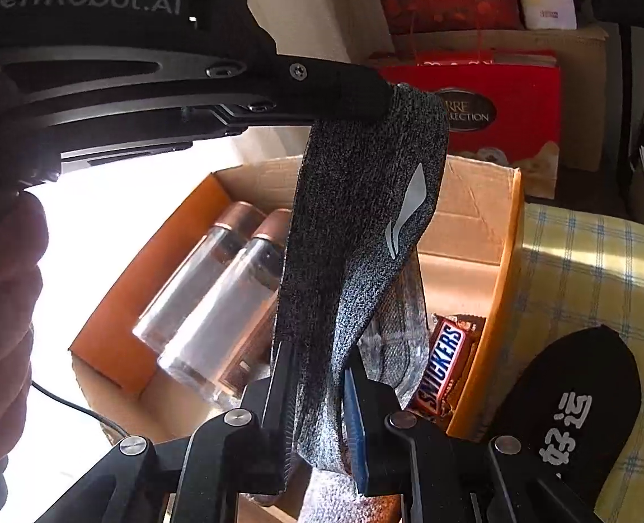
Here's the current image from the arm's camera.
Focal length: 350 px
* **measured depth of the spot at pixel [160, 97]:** 63 mm
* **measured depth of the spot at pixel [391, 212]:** 109 mm
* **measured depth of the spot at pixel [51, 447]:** 285 mm
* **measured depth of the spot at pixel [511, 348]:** 204 mm
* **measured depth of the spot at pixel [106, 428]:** 168 mm
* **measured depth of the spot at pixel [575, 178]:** 493 mm
